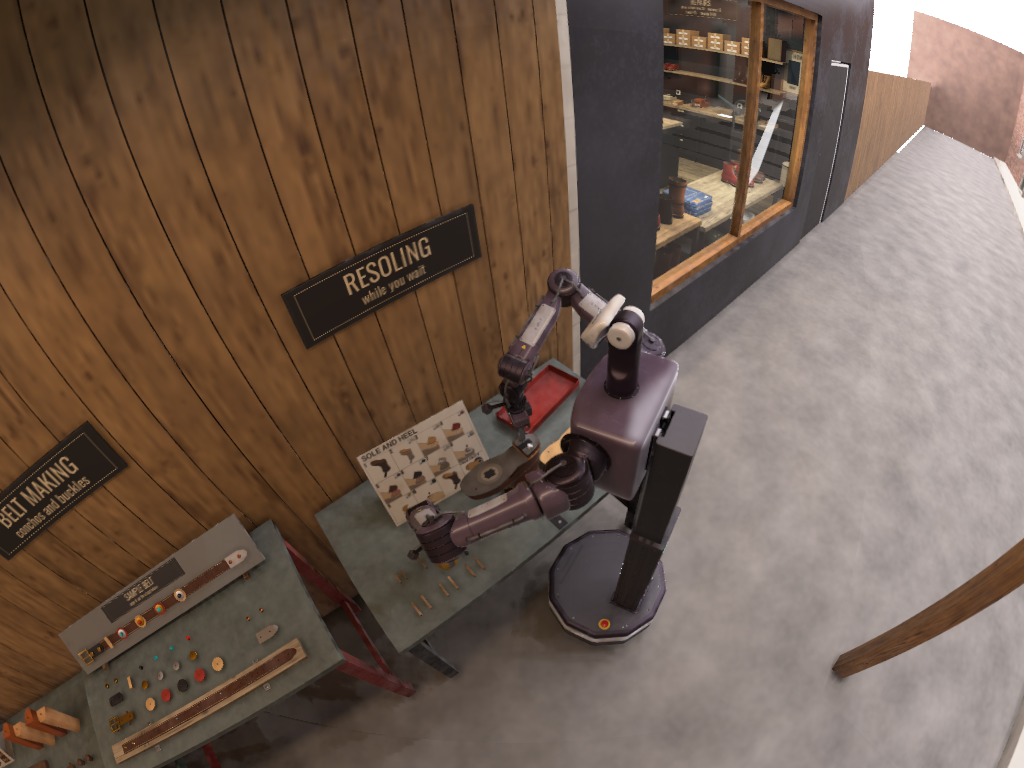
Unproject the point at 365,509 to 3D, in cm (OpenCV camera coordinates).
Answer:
(-55.3, 47.4, 162.2)

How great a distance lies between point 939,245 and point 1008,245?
2.719 metres

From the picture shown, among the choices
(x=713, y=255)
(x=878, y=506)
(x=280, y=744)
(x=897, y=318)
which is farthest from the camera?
(x=897, y=318)

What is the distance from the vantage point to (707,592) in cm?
193.9

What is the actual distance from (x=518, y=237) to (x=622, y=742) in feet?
6.946

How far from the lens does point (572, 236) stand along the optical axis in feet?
6.066

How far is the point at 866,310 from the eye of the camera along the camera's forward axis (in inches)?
129.41

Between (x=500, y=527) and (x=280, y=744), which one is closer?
(x=500, y=527)

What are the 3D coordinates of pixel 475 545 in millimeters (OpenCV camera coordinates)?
(-124, 549, 1486)

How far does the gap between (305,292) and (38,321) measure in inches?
30.04

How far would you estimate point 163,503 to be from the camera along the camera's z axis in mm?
1145

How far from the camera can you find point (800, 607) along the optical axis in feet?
5.825

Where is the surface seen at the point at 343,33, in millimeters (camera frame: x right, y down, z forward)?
(-415, -863, 840)

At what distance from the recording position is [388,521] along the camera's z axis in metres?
1.578

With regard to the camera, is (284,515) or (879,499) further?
(879,499)

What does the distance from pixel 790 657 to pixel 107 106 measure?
3081mm

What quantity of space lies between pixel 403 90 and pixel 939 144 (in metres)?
18.316

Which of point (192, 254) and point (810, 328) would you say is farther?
point (810, 328)

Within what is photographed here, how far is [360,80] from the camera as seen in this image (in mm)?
945

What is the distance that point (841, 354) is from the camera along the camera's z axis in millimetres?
2944

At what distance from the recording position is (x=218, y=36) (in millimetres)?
658

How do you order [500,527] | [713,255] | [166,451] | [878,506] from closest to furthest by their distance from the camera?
1. [500,527]
2. [166,451]
3. [878,506]
4. [713,255]

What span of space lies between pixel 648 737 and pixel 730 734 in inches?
14.86
